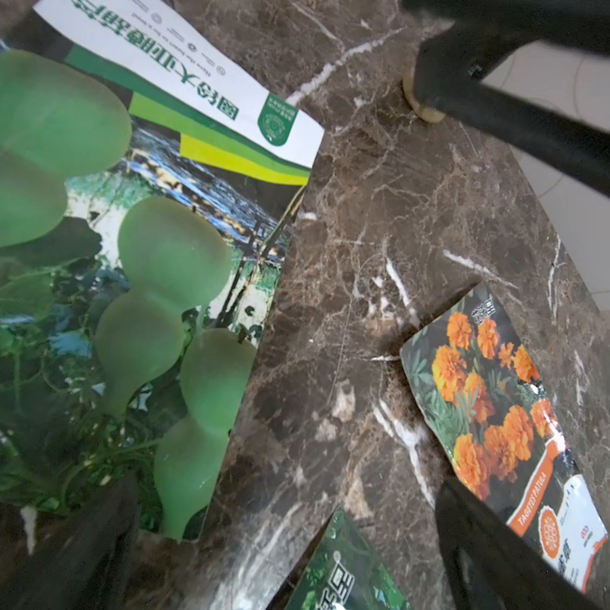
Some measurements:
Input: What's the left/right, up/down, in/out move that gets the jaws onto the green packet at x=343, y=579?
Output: Right by 22 millimeters, then down by 50 millimeters, then forward by 6 millimeters.
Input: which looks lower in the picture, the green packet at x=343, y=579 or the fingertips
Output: The green packet at x=343, y=579.
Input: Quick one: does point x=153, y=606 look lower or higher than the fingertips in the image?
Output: Lower.
